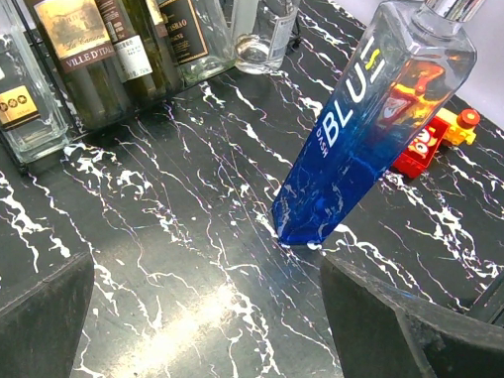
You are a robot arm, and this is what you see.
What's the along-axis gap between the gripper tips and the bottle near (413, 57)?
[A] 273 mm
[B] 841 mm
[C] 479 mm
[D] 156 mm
[D]

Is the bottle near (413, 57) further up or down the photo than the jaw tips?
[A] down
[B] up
[B]

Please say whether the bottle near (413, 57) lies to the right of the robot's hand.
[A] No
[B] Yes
[B]

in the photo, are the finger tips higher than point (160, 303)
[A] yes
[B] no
[A]

